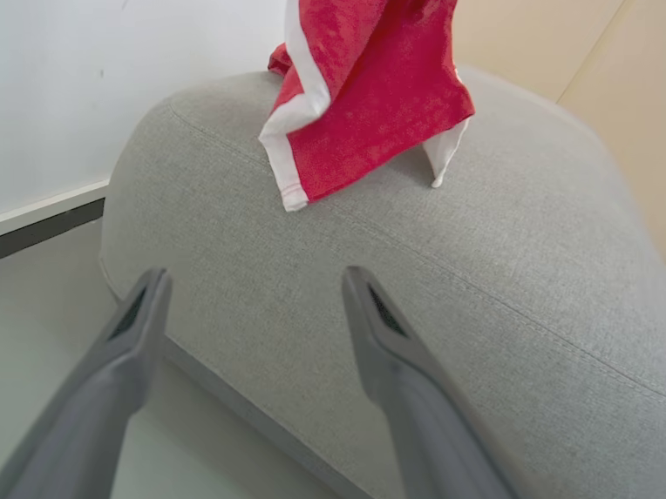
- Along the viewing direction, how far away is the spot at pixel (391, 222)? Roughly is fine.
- The camera is 34 centimeters from the spot at pixel (391, 222).
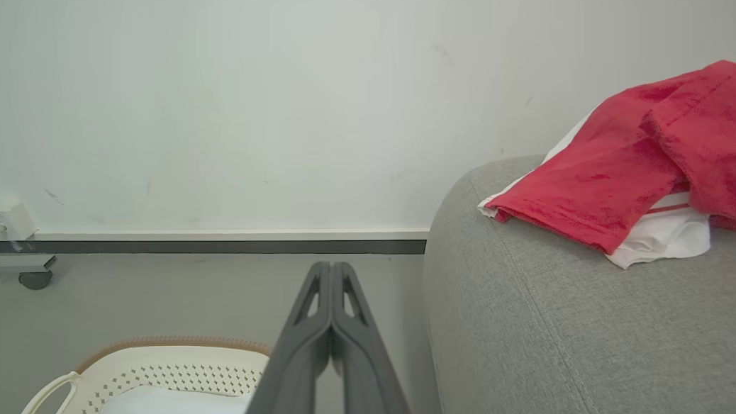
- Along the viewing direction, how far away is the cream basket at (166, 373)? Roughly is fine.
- The camera is 45 centimeters from the cream basket at (166, 373).
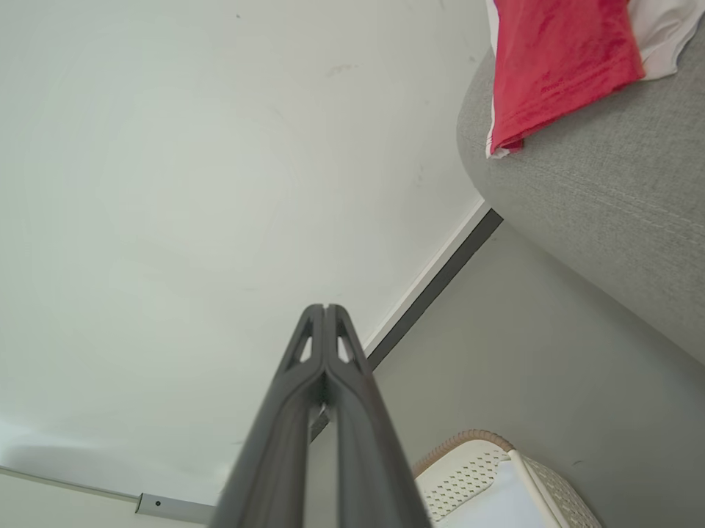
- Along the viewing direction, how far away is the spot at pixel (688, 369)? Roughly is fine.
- The camera is 40 centimeters from the spot at pixel (688, 369).
